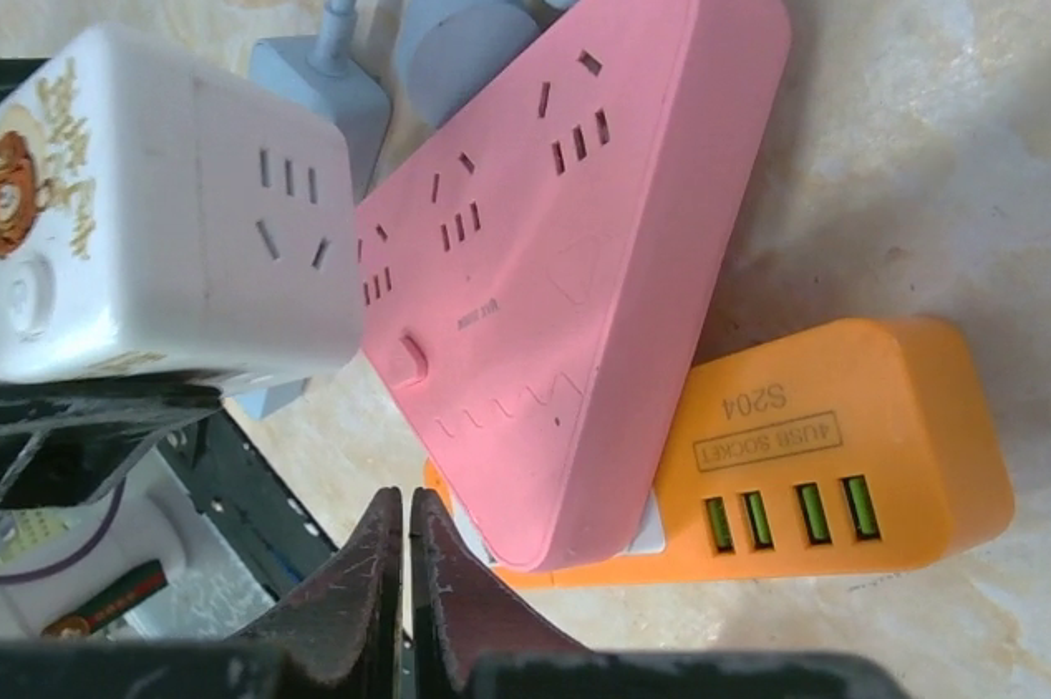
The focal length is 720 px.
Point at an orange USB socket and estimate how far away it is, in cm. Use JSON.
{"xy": [831, 467], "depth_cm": 14.0}
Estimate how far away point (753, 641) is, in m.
0.22
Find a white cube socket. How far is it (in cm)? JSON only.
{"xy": [163, 239], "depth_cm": 11.6}
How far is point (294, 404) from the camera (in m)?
0.36
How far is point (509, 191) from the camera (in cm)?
16.6
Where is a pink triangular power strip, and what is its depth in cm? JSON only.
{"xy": [544, 231], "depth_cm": 15.7}
